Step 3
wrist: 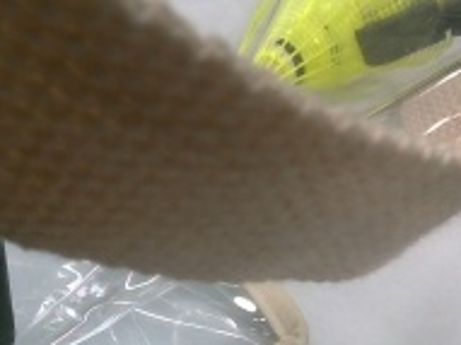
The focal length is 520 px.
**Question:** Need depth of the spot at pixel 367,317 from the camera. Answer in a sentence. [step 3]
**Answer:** The distance between the camera and the spot at pixel 367,317 comes out to 7.4 inches.

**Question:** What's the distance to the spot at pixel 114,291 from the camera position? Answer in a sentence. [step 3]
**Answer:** The camera is separated from the spot at pixel 114,291 by 6.7 inches.

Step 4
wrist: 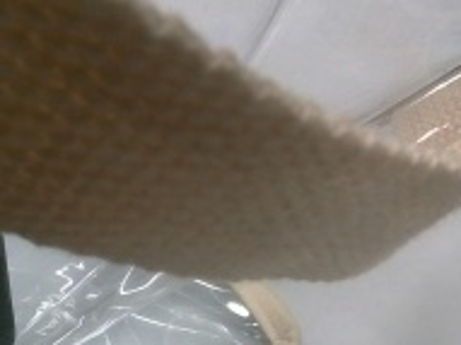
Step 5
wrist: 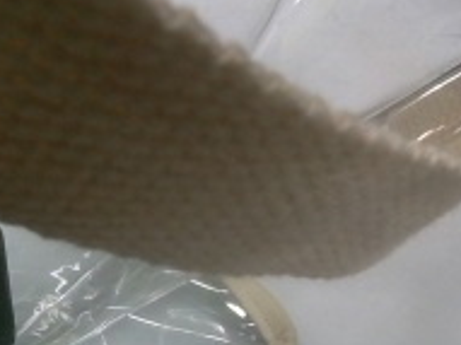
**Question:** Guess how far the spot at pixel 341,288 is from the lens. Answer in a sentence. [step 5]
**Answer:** The distance between the lens and the spot at pixel 341,288 is 8.1 inches.

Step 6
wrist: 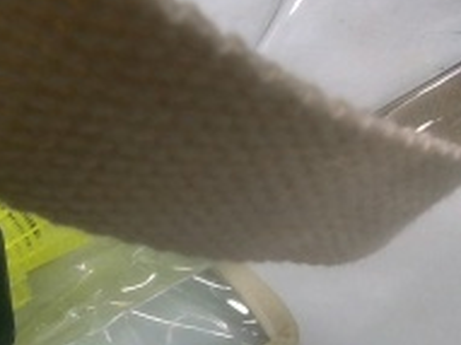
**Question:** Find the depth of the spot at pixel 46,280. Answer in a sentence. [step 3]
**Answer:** The camera sees the spot at pixel 46,280 at a depth of 6.7 inches.

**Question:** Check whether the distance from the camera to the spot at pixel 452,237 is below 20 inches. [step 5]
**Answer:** Yep.

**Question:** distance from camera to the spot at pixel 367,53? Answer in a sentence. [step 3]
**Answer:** The picture puts the spot at pixel 367,53 at a depth of 11.0 inches.

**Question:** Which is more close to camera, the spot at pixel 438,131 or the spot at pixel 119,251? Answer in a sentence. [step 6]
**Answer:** Between the spot at pixel 438,131 and the spot at pixel 119,251, the one that comes first in depth is the spot at pixel 438,131.

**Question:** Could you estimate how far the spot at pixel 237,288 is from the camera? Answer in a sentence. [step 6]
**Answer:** In camera coordinates, the spot at pixel 237,288 has a depth of 7.3 inches.

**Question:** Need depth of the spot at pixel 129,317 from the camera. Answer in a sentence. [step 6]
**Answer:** The spot at pixel 129,317 sits 6.6 inches from the camera.

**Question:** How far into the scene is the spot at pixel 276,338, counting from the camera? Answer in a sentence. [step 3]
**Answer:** The spot at pixel 276,338 sits 6.6 inches from the camera.

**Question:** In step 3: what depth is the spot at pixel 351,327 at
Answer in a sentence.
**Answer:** Looking through the camera, the spot at pixel 351,327 is about 7.2 inches away.

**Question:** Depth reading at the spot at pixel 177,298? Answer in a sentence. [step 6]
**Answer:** The spot at pixel 177,298 is at a depth of 7.0 inches.

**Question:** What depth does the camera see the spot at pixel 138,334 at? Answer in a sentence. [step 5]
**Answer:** The estimated depth of the spot at pixel 138,334 from the camera is 6.4 inches.

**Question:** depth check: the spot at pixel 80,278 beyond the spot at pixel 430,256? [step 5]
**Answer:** Nope.

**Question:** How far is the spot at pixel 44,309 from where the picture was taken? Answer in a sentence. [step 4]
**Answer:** The range from the camera to the spot at pixel 44,309 is 6.4 inches.

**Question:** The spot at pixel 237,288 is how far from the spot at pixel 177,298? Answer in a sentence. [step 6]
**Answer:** The distance from the spot at pixel 177,298 to the spot at pixel 237,288 is 0.9 inches.

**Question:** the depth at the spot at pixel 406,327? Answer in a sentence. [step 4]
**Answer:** The range from the camera to the spot at pixel 406,327 is 7.6 inches.

